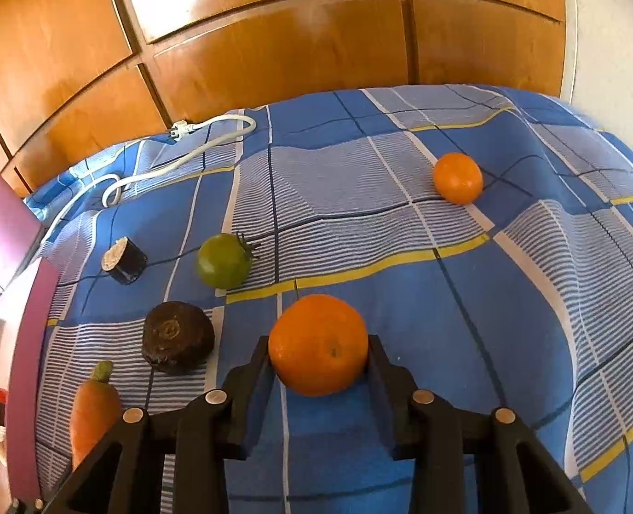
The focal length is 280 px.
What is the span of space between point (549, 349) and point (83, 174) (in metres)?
0.60

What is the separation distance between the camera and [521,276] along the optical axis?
0.11 meters

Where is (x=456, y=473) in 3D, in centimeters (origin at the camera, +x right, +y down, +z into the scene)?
(3.1, 4.8, 4.3)

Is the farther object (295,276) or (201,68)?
(201,68)

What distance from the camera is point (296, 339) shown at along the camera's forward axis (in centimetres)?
10.1

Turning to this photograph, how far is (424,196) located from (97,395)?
24.1 centimetres

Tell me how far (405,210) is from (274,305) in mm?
106

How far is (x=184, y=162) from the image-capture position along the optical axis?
0.28 meters

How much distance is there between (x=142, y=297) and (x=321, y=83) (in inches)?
14.61

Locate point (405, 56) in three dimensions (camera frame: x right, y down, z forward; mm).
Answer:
(136, -311, 341)

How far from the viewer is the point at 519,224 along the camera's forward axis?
0.444 feet

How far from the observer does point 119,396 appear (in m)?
0.11

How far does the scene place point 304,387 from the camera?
10.0 centimetres

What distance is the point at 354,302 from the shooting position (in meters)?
0.14

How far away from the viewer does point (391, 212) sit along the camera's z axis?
0.601 ft

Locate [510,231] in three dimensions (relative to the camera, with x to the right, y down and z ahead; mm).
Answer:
(114, -16, 138)

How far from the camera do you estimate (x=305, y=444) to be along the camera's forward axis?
0.10 m

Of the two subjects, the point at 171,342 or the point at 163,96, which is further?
the point at 163,96

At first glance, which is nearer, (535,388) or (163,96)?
(535,388)

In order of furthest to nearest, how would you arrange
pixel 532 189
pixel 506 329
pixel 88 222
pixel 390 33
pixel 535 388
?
pixel 390 33
pixel 88 222
pixel 532 189
pixel 506 329
pixel 535 388

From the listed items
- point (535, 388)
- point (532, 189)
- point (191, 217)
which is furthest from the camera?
point (191, 217)

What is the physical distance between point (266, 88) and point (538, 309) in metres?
0.42

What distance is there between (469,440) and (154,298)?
19.4cm
